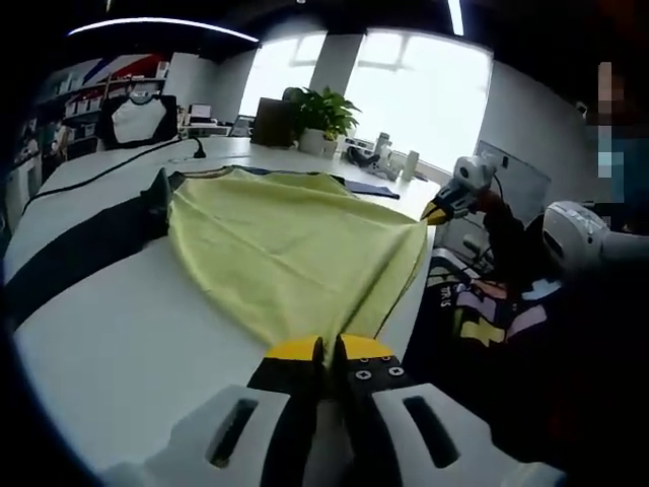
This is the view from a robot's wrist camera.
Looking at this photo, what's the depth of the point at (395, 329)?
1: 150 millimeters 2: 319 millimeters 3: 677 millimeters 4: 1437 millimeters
1: 150 millimeters
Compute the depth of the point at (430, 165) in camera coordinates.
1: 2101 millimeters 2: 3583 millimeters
1: 2101 millimeters
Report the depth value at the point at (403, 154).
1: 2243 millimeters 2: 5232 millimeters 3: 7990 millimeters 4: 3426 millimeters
1: 2243 millimeters
